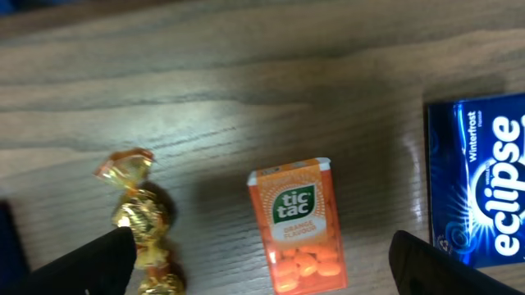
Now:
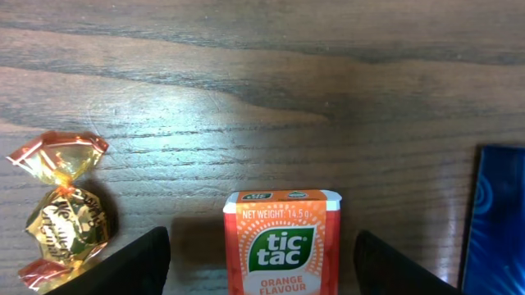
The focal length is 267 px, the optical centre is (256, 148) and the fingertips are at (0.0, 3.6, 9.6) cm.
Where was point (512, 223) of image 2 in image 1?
[449, 156]
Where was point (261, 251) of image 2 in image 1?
[280, 208]
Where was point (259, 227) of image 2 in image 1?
[275, 191]
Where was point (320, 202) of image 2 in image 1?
[315, 166]
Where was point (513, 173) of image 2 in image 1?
[451, 121]
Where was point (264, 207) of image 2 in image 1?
[276, 177]
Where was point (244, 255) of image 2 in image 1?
[268, 213]
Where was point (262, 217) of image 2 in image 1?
[276, 184]
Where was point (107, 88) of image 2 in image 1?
[144, 113]
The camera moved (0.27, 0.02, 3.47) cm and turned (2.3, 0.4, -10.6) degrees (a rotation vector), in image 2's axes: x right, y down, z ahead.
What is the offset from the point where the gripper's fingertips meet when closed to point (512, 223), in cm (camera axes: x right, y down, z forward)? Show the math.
Match in image 1: (449, 156)
Lens distortion: small
With the camera's turn undone = (449, 156) rotated by (-2.3, -0.4, 10.6) degrees = (441, 202)
Disparity in x = 441 − 512 = -71 px
Pixels from centre = 441 − 256 = 185 px
Depth = (focal length × move right − pixels from centre × move ahead) ÷ disparity = (267 × 0.27 − 185 × 3.47) ÷ (-71) = (72.09 − 641.95) ÷ (-71) = -569.86 ÷ (-71) = 8.0 cm
Right of the camera = (x − centre x) × depth ÷ focal length = (512 − 256) × 8.0 ÷ 267 = 7.7 cm
Down from the camera = (y − centre y) × depth ÷ focal length = (223 − 148) × 8.0 ÷ 267 = 2.2 cm
Offset = (right, down, depth) − fingertips = (7.7, 2.2, 8.0) − (0.0, 3.6, 9.6) = (7.7, -1.4, -1.6) cm
Is that point where the fingertips would close? no
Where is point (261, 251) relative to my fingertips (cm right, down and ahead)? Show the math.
Match in image 1: (280, 208)
Lens distortion: small
With the camera's turn undone = (280, 208) rotated by (-2.3, -0.4, 10.6) degrees = (266, 223)
Disparity in y = 223 − 251 = -28 px
Pixels from centre = 223 − 148 = 75 px
Depth = (focal length × move down − pixels from centre × move ahead) ÷ disparity = (267 × 0.02 − 75 × 3.47) ÷ (-28) = (5.34 − 260.25) ÷ (-28) = -254.91 ÷ (-28) = 9.1 cm
Right of the camera = (x − centre x) × depth ÷ focal length = (261 − 256) × 9.1 ÷ 267 = 0.2 cm
Down from the camera = (y − centre y) × depth ÷ focal length = (251 − 148) × 9.1 ÷ 267 = 3.5 cm
Offset = (right, down, depth) − fingertips = (0.2, 3.5, 9.1) − (0.0, 3.6, 9.6) = (0.2, -0.1, -0.5) cm
Is that point where the fingertips would close? yes
